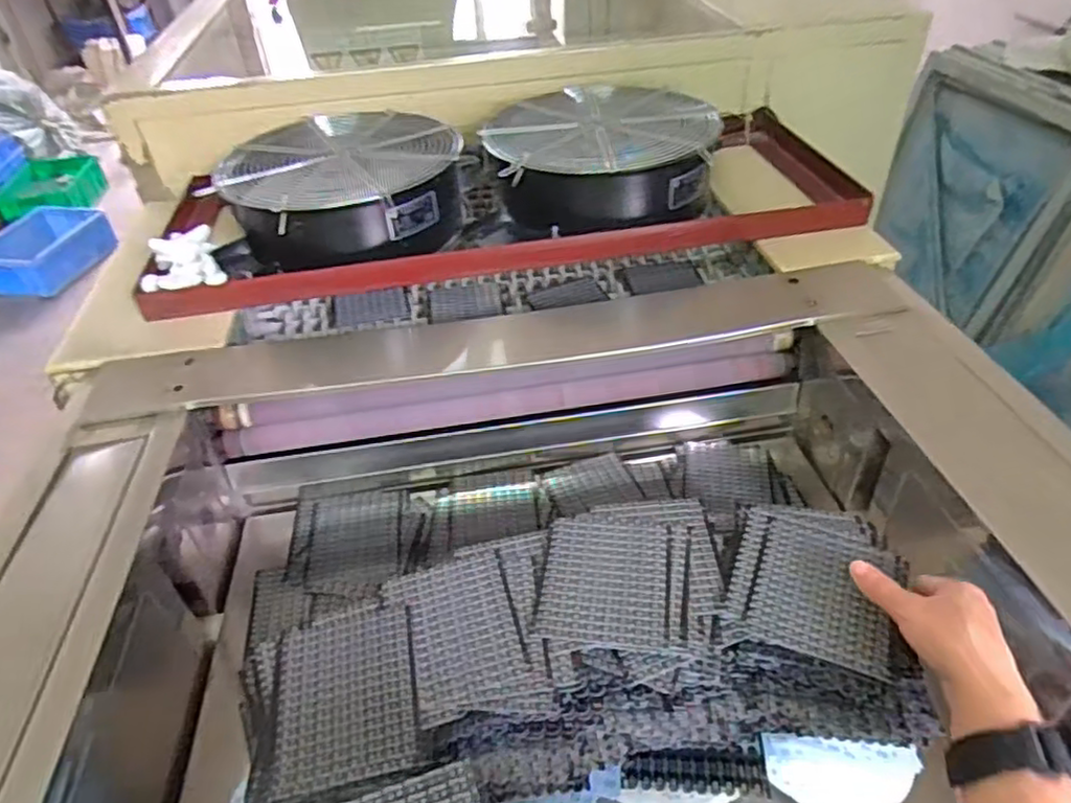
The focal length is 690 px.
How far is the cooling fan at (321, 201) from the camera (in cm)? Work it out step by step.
Edge pixels: (212, 183), (463, 149)
Real size ≈ 34.6 cm
Size in pixels = sqrt((463 - 212)^2 + (183 - 149)^2) = 253 px
Distance from the camera = focal length * real size / size in pixels = 690 * 34.6 / 253 = 94.4 cm
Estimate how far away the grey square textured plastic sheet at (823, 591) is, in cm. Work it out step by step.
Edge pixels: (753, 580), (892, 625)
Real size ≈ 11.4 cm
Size in pixels = sqrt((892 - 753)^2 + (625 - 580)^2) = 146 px
Distance from the camera = focal length * real size / size in pixels = 690 * 11.4 / 146 = 53.9 cm
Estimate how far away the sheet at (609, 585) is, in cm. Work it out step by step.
Edge pixels: (538, 586), (682, 586)
Real size ≈ 11.7 cm
Size in pixels = 682 - 538 = 144 px
Distance from the camera = focal length * real size / size in pixels = 690 * 11.7 / 144 = 56.1 cm
